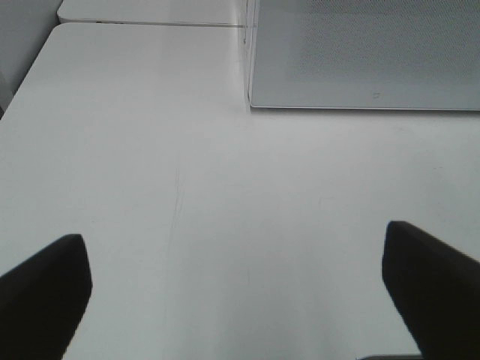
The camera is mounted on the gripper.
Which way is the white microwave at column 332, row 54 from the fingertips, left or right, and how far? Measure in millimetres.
130 mm right

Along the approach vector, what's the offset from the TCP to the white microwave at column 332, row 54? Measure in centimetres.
40.8 cm

